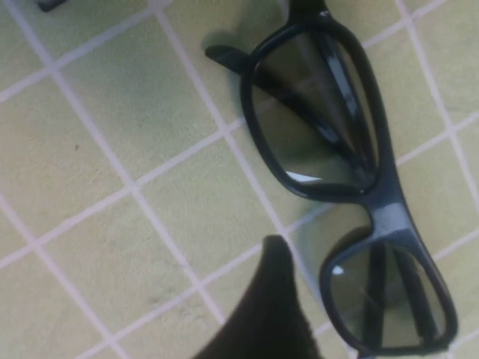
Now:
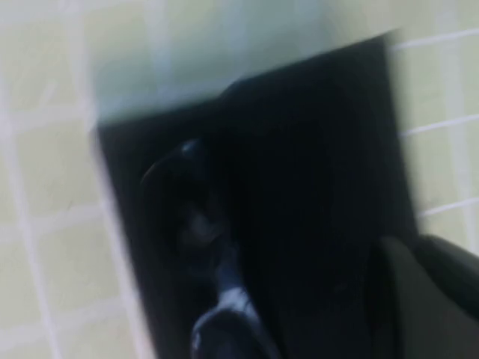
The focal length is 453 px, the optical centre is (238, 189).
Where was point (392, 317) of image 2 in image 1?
on the gripper
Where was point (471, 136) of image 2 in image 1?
out of view
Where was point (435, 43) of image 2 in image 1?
out of view
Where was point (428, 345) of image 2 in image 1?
on the gripper
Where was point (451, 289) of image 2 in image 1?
on the gripper
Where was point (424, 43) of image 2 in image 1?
out of view
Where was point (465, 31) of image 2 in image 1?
out of view
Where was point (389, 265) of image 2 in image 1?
on the gripper
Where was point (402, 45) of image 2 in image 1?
out of view
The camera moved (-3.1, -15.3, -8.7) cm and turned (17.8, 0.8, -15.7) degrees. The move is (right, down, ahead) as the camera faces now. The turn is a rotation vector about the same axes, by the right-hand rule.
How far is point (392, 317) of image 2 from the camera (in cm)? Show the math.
In image 1: it moves with the camera, so can't triangulate
Depth ≈ 8.5 cm
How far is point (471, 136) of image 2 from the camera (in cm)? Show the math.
In image 1: out of view, so can't triangulate
Depth ≈ 27.4 cm
